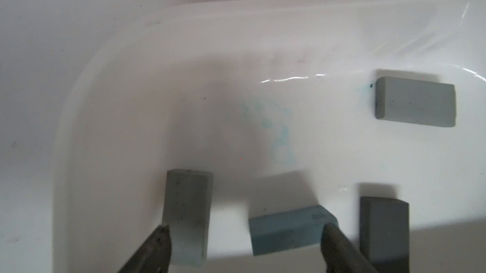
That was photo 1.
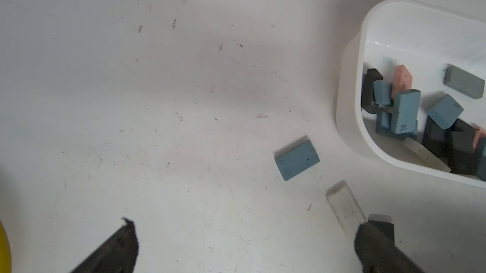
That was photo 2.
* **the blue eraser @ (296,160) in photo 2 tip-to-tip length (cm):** 4.5
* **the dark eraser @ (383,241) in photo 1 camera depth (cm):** 12.5
